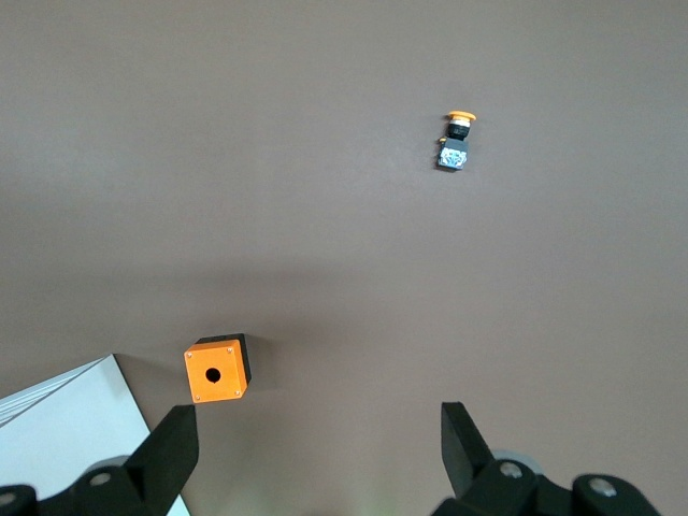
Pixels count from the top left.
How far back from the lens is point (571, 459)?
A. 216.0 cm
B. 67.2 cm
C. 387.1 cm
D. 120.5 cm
B.
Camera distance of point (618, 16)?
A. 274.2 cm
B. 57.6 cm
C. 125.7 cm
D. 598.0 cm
B.
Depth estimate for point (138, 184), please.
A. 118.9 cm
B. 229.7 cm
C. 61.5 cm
C.
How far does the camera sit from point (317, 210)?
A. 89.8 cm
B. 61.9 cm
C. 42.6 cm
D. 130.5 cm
B.
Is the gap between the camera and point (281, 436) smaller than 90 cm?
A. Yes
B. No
A.
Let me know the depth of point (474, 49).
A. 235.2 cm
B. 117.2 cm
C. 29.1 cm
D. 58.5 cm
D.
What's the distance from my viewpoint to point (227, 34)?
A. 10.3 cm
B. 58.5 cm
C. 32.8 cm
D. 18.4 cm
B.
